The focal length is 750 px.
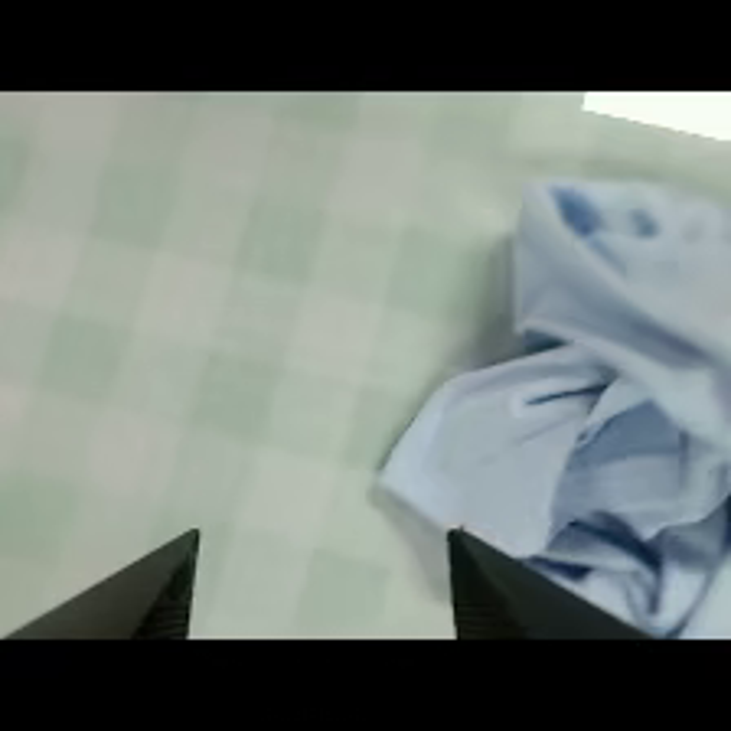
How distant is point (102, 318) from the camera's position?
37.9 cm

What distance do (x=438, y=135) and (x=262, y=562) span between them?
0.758 feet

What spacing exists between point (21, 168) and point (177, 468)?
17.8cm

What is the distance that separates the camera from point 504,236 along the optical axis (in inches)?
14.67

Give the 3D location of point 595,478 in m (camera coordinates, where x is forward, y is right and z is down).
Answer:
(0.343, 0.128, 0.033)

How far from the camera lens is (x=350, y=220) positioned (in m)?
0.378

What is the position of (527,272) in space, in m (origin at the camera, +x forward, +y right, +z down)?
(0.363, 0.102, -0.065)

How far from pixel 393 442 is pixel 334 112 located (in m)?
0.172

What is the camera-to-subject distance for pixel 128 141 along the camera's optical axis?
388 millimetres

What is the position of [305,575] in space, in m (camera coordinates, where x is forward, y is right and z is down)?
(0.358, -0.006, 0.081)

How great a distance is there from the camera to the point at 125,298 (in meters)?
0.379

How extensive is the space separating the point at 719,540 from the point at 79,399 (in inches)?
12.12

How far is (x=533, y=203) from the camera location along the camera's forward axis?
364 mm

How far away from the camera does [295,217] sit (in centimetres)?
38.0

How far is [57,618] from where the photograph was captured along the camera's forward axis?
0.138m

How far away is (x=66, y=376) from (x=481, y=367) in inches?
8.11

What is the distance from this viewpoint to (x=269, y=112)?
386 mm

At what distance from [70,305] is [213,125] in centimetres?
11.8
